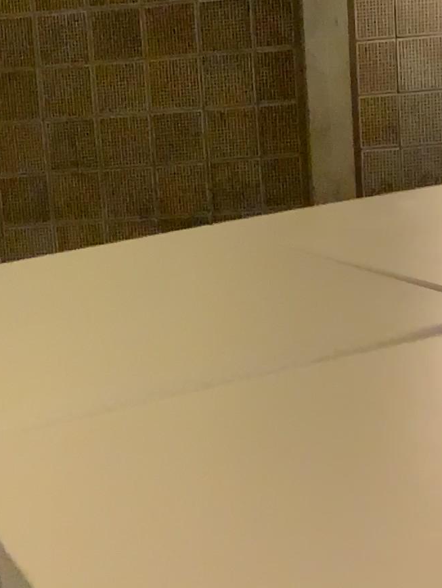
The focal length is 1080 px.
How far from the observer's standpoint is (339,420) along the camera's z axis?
0.86 meters

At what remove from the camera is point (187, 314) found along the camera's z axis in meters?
1.16

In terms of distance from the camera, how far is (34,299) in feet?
4.17

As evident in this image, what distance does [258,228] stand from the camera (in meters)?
1.53

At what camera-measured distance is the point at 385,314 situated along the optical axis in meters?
1.11

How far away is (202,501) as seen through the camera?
2.41ft

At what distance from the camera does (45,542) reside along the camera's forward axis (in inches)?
27.0

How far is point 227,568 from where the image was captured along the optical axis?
2.13ft
